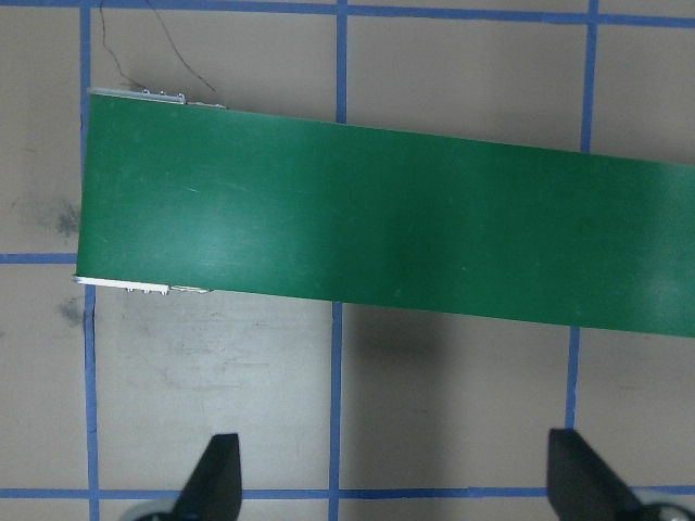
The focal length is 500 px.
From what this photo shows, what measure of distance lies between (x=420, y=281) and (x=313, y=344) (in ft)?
0.454

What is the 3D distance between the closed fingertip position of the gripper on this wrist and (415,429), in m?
0.376

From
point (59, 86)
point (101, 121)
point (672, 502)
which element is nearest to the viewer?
point (101, 121)

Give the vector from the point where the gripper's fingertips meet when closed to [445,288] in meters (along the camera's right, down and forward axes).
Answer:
(0.069, -0.034, 0.273)

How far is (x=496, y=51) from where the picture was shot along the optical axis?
1.615 ft

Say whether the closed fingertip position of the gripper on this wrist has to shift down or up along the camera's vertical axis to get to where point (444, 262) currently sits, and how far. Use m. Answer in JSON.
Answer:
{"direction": "up", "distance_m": 0.056}

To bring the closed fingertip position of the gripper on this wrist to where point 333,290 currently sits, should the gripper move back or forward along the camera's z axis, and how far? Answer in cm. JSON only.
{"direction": "forward", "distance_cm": 26.6}

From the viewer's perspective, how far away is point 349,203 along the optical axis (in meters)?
0.425

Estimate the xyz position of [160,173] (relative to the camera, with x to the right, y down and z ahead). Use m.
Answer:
(-0.159, -0.072, 0.415)

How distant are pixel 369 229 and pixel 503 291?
0.128m

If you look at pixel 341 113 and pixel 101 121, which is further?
pixel 341 113

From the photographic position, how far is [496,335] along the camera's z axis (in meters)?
0.511

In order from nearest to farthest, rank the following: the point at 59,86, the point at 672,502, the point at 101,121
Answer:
the point at 101,121
the point at 59,86
the point at 672,502

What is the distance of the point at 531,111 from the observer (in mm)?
498

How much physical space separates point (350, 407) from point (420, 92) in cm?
32.2

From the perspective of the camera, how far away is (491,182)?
43.2 centimetres

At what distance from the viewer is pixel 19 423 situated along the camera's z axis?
0.496m

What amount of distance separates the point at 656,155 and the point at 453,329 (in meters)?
0.271

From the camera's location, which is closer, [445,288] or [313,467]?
[445,288]

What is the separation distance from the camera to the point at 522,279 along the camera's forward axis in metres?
0.437

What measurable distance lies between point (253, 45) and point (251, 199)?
0.167m

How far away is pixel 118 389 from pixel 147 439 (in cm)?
5.8

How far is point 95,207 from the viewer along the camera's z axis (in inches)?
16.27

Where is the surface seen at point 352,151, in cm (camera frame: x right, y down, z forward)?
(0.0, -9.1, 42.3)

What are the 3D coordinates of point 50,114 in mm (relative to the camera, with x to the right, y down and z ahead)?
(-288, -139, 477)

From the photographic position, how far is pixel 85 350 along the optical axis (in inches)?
19.45

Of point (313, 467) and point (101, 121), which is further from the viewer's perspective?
point (313, 467)
